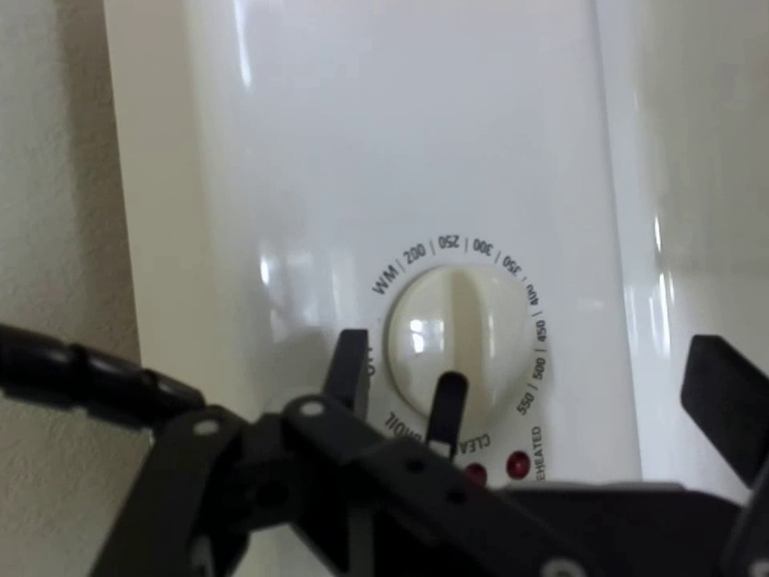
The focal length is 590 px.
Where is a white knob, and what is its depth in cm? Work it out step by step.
Position in the image: (458, 321)
Opposite edges: (420, 411), (500, 272)
Span in pixels = √((500 - 420)² + (411 - 272)²) = 160 px
Physical span ≈ 5.3 cm
Distance from the camera = focal length · physical span / span in pixels = 590 · 5.3 / 160 = 19.5 cm
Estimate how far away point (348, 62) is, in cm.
17.5
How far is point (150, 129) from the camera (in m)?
0.18
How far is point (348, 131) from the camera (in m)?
0.17
